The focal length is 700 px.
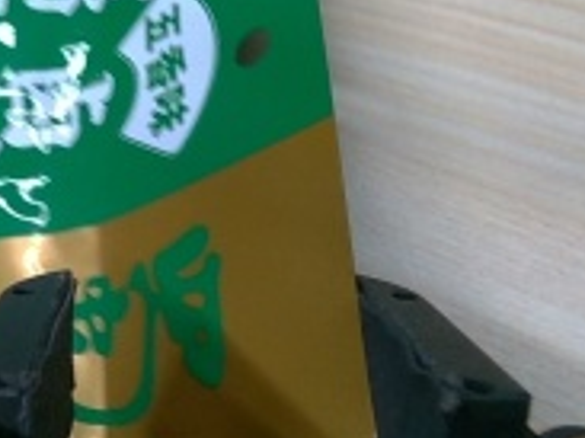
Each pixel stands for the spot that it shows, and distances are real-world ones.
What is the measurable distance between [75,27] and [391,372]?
0.360 feet

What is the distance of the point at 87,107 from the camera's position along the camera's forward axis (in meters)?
0.146

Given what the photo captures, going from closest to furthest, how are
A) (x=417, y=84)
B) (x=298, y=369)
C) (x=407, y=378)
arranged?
1. (x=407, y=378)
2. (x=298, y=369)
3. (x=417, y=84)

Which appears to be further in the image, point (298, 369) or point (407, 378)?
point (298, 369)

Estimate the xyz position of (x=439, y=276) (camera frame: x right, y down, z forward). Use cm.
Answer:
(2.6, 1.1, 13.5)

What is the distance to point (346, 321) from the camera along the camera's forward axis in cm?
9.8

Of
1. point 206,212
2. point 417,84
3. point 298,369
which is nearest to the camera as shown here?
point 298,369

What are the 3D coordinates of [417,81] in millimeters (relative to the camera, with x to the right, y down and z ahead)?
(24, -27, 152)

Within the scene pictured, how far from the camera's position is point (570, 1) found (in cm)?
15.7

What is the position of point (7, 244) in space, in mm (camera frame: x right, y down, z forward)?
(-58, 5, 134)

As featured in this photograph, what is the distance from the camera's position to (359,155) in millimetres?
146

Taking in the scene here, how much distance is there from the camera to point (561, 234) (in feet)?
0.448

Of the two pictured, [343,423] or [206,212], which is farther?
[206,212]

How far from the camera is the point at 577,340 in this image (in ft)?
0.422

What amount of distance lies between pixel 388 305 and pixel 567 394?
1.92 inches

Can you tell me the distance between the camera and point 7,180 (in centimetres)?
13.9

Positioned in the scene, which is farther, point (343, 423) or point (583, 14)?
point (583, 14)

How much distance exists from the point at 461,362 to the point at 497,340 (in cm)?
5.2

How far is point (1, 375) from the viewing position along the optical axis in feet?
0.223

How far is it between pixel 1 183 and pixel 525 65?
10.8 centimetres

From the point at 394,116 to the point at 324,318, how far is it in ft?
0.190

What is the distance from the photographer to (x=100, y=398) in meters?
0.122
